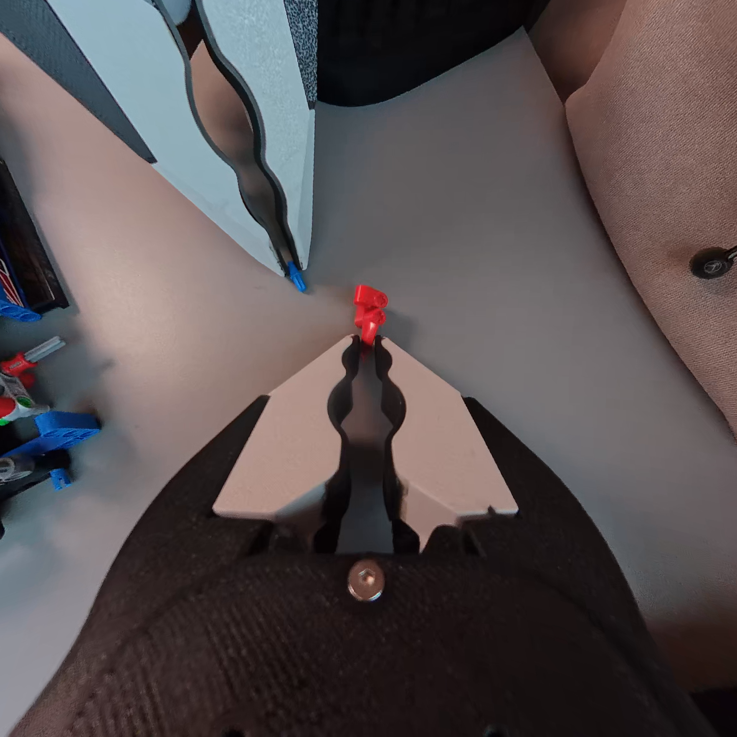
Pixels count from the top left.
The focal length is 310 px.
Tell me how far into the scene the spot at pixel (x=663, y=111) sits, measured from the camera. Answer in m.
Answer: 0.142 m.
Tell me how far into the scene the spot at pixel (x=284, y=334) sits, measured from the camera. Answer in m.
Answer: 0.155 m.
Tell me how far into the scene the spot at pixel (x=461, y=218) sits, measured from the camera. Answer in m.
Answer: 0.175 m.
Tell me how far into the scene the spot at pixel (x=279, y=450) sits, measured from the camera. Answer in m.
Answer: 0.078 m.
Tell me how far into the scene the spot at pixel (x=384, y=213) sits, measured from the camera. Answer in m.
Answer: 0.173 m.
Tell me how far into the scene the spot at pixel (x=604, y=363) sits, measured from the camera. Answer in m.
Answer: 0.161 m.
